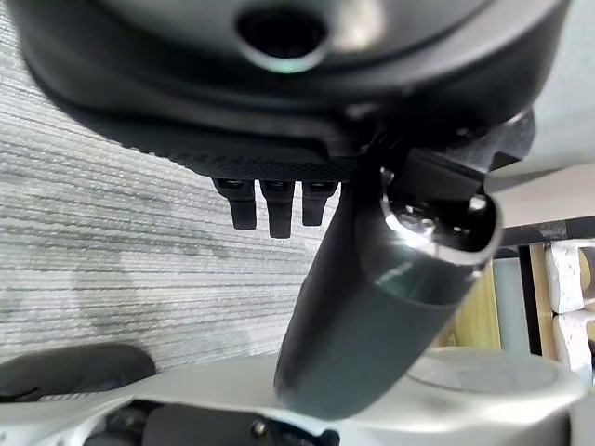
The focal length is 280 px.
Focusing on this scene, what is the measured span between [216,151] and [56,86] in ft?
0.09

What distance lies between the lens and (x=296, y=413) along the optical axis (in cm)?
9.7

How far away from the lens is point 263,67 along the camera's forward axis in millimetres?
45

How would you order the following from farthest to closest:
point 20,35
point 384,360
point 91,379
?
point 91,379, point 384,360, point 20,35

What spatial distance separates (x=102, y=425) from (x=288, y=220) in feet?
0.46

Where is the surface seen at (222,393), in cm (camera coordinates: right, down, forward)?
(-4.0, 7.2, 12.8)

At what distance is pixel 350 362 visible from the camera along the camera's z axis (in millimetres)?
71

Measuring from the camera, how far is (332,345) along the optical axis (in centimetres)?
7.0

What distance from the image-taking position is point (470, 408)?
0.383 feet

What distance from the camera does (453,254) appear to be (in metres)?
0.05

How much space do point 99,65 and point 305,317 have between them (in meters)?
0.07

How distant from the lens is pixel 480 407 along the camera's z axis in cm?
11.7

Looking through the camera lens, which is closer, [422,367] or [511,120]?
[511,120]

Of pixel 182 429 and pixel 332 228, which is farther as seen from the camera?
pixel 182 429

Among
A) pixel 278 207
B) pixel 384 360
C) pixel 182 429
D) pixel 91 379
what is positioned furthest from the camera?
pixel 91 379

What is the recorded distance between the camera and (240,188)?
0.414 feet

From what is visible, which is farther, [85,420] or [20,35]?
[85,420]

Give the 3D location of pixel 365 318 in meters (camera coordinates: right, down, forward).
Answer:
(0.012, 0.018, 0.062)

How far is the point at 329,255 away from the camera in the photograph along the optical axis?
0.07 meters

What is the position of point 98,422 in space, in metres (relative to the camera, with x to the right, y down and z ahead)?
(-0.103, 0.091, 0.135)

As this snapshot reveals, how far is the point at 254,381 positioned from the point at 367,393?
2.68 inches
